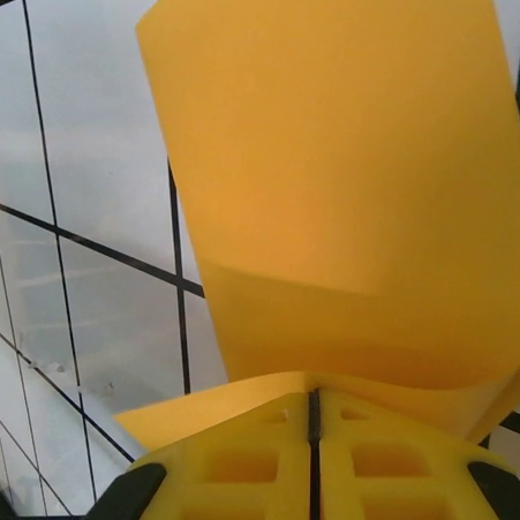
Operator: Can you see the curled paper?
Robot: yes
